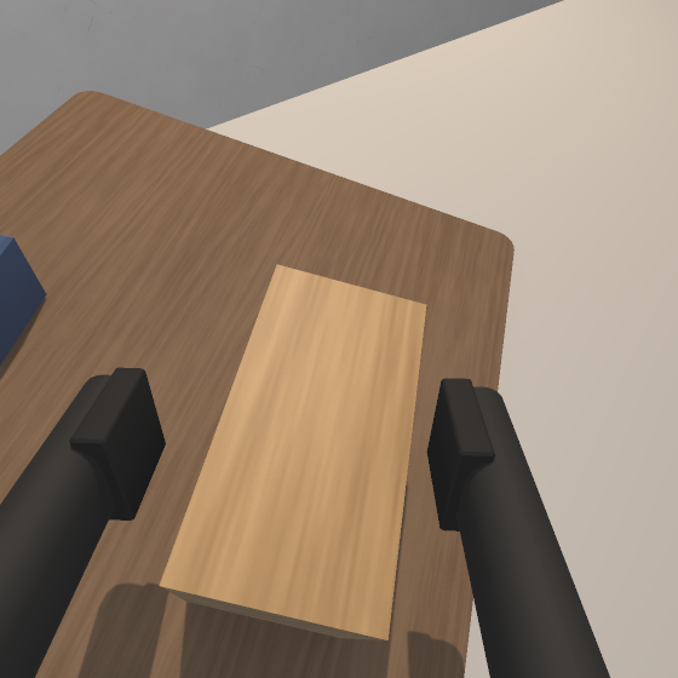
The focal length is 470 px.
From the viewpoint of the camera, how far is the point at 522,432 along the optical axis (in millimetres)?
183

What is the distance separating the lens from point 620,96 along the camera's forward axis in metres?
0.349

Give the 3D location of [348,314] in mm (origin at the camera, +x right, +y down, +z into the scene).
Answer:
(3, -7, 130)

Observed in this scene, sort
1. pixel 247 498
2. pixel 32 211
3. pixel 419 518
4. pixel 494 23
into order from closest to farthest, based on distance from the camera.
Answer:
pixel 247 498 → pixel 419 518 → pixel 32 211 → pixel 494 23

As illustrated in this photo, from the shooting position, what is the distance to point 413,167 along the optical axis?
0.259 m

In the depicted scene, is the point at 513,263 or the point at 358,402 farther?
the point at 513,263

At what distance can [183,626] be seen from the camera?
0.424 ft

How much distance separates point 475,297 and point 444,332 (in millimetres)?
27

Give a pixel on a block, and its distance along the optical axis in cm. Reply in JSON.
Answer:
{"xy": [308, 464], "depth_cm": 10.5}

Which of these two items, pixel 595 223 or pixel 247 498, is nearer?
pixel 247 498

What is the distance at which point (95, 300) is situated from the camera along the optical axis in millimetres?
178

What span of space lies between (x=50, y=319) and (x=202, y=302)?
0.177ft

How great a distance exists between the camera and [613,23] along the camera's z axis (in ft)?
1.384

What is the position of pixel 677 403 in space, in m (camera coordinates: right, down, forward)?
(0.148, 0.028, 0.204)

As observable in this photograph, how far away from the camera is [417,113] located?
0.947ft

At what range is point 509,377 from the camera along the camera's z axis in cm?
19.6

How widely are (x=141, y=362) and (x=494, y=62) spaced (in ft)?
1.085

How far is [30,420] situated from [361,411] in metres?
0.111
